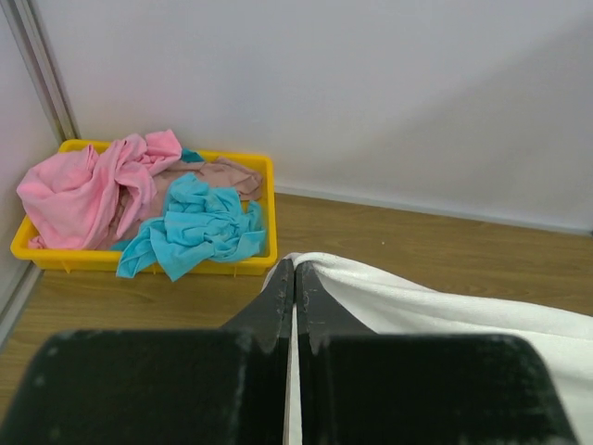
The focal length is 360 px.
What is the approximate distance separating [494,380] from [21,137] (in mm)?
695

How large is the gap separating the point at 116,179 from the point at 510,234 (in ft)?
2.604

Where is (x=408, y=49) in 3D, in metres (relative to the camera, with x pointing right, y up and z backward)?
(0.164, 0.266, -0.544)

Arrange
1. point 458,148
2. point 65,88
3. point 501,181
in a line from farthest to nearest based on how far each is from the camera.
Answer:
point 501,181, point 458,148, point 65,88

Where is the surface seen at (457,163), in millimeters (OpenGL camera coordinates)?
(313, 123, -716)

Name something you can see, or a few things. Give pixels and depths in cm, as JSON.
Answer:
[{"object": "pink shirt", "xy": [83, 181], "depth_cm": 52.1}, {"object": "turquoise shirt", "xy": [199, 227], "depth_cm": 52.8}, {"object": "yellow tray", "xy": [267, 199], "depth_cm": 65.3}]

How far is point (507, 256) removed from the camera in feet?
2.484

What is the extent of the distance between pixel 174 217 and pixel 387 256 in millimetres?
394

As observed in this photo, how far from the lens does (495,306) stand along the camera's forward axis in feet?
0.557

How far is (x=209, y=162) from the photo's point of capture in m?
0.692

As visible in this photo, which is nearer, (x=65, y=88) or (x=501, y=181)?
(x=65, y=88)

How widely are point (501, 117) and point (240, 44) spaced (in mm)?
463

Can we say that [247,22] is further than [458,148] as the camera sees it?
No

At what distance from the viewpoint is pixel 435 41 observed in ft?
1.750

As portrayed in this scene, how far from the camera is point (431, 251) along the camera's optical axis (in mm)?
723

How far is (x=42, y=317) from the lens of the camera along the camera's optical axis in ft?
1.650

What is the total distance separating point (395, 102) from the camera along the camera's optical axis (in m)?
0.613

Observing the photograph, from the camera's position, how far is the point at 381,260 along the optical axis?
684 millimetres
